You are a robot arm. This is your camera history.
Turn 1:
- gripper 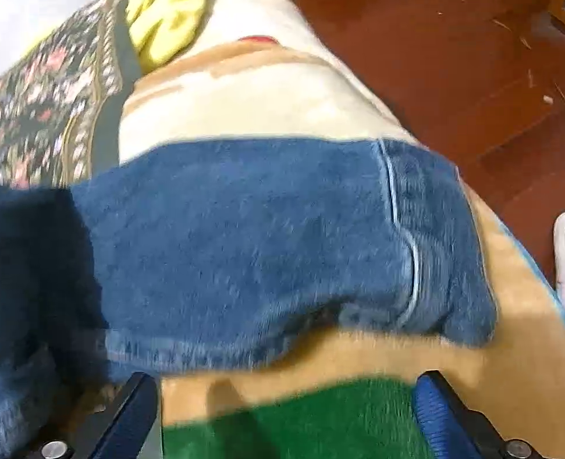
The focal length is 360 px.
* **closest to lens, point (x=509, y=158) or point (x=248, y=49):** Point (x=248, y=49)
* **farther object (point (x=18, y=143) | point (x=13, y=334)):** Point (x=18, y=143)
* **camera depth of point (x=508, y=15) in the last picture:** 79.0cm
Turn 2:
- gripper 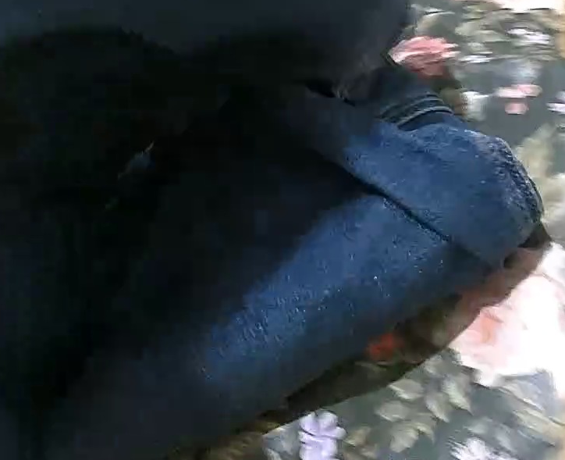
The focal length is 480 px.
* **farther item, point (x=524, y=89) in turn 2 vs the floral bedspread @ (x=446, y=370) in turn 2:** Point (x=524, y=89) in turn 2
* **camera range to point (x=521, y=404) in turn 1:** 10.7cm
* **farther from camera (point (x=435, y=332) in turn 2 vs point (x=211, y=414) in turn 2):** Point (x=435, y=332) in turn 2
